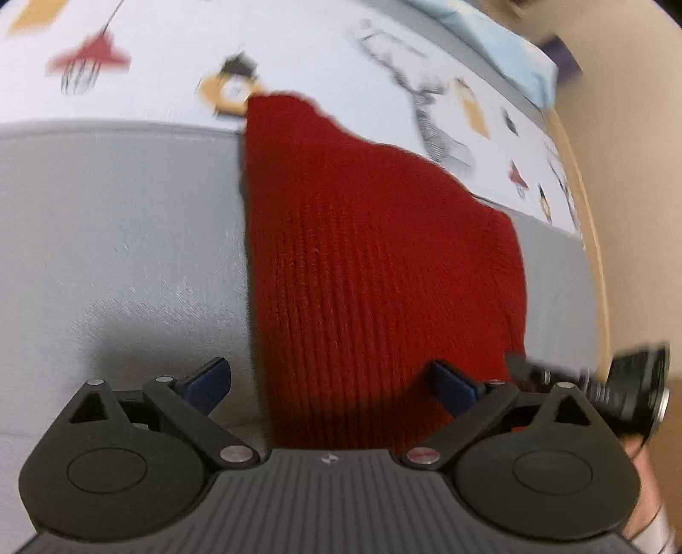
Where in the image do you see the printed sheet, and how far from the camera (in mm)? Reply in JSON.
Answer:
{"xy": [298, 46], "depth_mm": 264}

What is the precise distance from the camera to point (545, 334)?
44.9 centimetres

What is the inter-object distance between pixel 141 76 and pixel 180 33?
70 millimetres

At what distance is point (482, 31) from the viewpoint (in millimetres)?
538

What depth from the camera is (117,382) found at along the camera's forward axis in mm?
150

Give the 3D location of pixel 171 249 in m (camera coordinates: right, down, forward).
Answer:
(-0.101, -0.023, 0.180)

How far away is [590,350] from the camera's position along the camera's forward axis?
0.641 meters

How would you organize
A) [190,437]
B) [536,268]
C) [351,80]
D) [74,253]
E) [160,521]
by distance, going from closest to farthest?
[160,521] < [190,437] < [74,253] < [351,80] < [536,268]

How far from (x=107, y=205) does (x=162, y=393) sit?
0.145 m

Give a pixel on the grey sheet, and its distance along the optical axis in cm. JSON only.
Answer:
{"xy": [127, 238], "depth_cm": 16.6}

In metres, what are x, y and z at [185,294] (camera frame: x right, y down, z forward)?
(-0.091, 0.006, 0.182)

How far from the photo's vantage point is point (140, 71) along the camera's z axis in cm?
17.5

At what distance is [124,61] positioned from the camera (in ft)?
0.547

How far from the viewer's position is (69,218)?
0.474ft

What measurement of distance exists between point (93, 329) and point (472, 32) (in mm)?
846

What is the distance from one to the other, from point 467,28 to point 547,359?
28.16 inches

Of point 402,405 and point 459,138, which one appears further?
point 459,138

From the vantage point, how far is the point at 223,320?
7.56 inches

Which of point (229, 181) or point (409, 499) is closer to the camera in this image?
point (409, 499)
